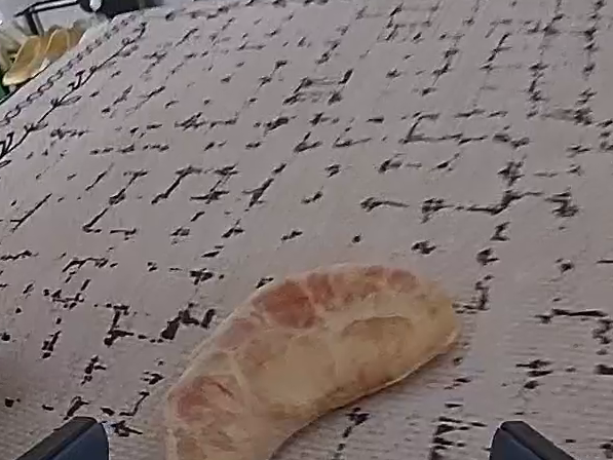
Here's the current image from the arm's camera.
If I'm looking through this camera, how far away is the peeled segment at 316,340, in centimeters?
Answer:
Its depth is about 20.2 cm.
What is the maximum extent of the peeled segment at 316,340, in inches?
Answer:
It comes to about 3.2 in.
